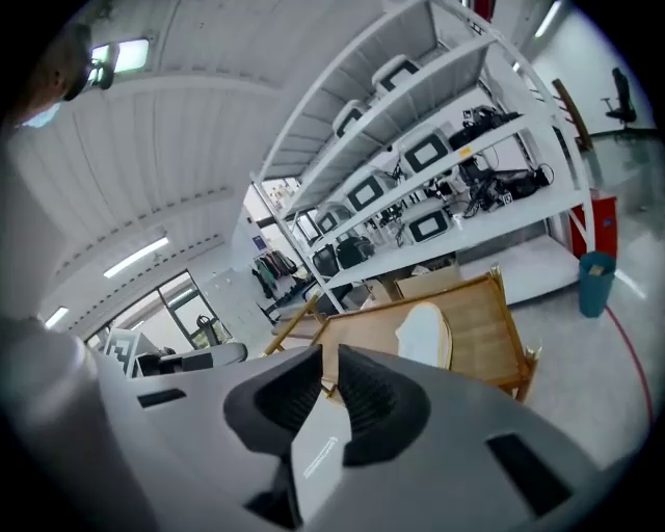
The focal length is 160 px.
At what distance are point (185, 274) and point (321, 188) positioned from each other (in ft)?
13.502

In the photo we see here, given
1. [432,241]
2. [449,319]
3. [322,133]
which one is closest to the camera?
[449,319]

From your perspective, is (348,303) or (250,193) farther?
(250,193)

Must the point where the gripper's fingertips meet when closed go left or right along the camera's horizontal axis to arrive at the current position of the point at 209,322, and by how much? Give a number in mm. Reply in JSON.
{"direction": "left", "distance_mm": 1461}

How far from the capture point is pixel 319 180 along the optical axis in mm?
1168

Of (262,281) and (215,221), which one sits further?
(262,281)

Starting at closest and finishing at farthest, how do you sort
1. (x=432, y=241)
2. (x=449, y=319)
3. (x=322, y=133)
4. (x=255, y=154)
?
(x=449, y=319) → (x=432, y=241) → (x=322, y=133) → (x=255, y=154)

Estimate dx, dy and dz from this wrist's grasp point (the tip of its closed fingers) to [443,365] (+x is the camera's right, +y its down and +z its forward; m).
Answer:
(0.219, 0.126, 0.127)

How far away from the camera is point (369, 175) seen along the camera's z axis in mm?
873

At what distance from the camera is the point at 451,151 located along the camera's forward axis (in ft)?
2.046

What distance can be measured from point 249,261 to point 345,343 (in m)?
4.307

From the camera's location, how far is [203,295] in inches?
128.75

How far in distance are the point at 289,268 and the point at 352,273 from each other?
3315mm

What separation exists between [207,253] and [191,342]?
7.418ft

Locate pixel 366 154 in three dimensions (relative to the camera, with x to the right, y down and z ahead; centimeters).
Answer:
(29.7, -98.1, 112.7)

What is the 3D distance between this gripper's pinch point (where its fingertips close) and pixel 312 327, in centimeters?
222.6

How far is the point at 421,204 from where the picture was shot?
2.963 ft

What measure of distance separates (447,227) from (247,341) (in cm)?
399.4

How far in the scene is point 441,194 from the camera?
148.98 inches

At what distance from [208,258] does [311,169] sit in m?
3.558

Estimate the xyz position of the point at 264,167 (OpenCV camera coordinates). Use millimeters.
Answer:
(-581, -901, 1169)

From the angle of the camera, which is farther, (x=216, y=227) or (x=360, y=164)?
(x=216, y=227)

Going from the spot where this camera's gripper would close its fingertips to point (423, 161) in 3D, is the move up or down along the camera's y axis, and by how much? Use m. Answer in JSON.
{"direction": "up", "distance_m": 0.689}

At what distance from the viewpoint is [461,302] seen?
0.323m

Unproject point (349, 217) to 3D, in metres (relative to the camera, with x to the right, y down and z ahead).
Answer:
(0.164, -0.468, 1.336)

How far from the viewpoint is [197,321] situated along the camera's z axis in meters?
1.648

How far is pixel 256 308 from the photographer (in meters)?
3.545
